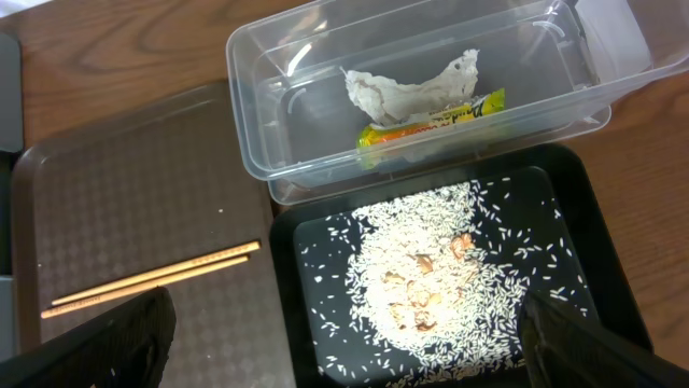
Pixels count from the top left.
> Looking at this frame, how far are the fingertips from the white tissue at (x=389, y=100)? Reply in plain English.
Distance from the claw tips to the white tissue at (x=389, y=100) is estimated at 269 mm.
> 140 mm forward along the gripper axis — would that still leave it short of the black tray at (x=546, y=165)?
yes
> Sideways, where's the black tray at (x=546, y=165) compared to the fingertips? Reply in plain English.
Relative to the jaws, the side-to-side position of the black tray at (x=546, y=165) is 186 mm to the right.
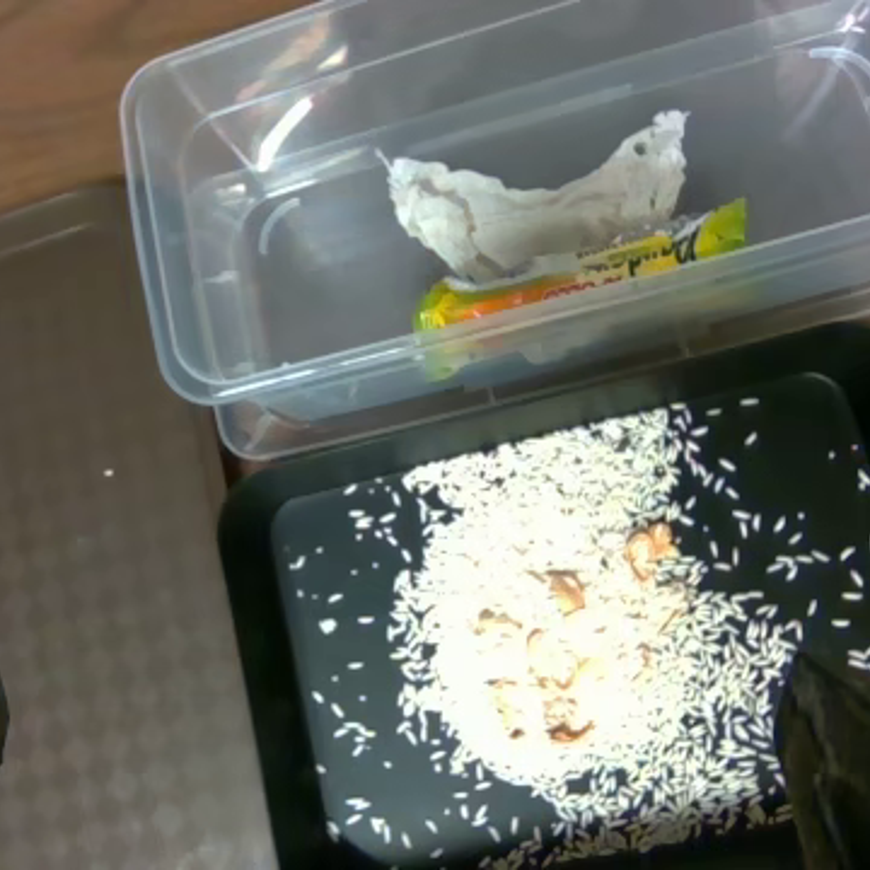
> Looking at this frame, how far are the fingertips from the black tray at (x=851, y=363)? Reply in plain English.
Distance from the claw tips to the black tray at (x=851, y=363) is estimated at 291 mm.
> 180 mm forward along the gripper axis — would that still leave it short of the white tissue at (x=486, y=225)?
yes
> Sideways, where's the white tissue at (x=486, y=225) compared to the fingertips? Reply in plain English.
Relative to the jaws, the side-to-side position of the white tissue at (x=486, y=225) is 43 mm to the right.
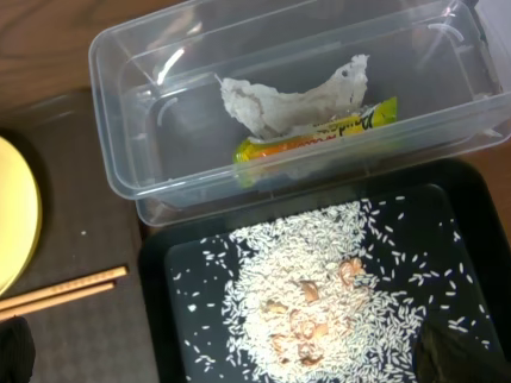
> Looking at this frame, how far are the fingertips from the black tray at (x=450, y=208)? Reply in plain English.
Distance from the claw tips to the black tray at (x=450, y=208) is estimated at 300 mm.
> 200 mm forward along the gripper axis — would that still leave it short of the white tissue at (x=267, y=111)?
yes
> Sideways, where's the white tissue at (x=267, y=111) compared to the fingertips? Reply in plain English.
Relative to the jaws, the side-to-side position of the white tissue at (x=267, y=111) is 40 mm to the right.
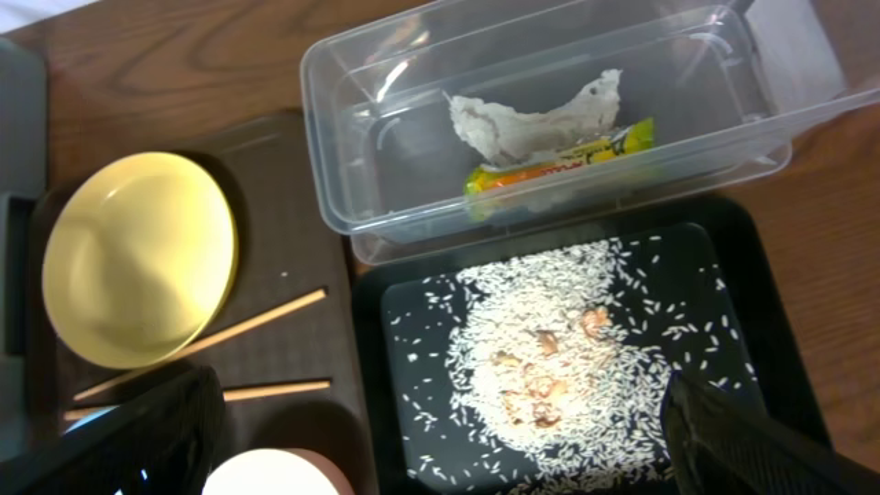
> Looking at this frame, how far are the fingertips from the black tray at (x=719, y=220)? Reply in plain English.
Distance from the claw tips to the black tray at (x=719, y=220) is estimated at 285 mm.
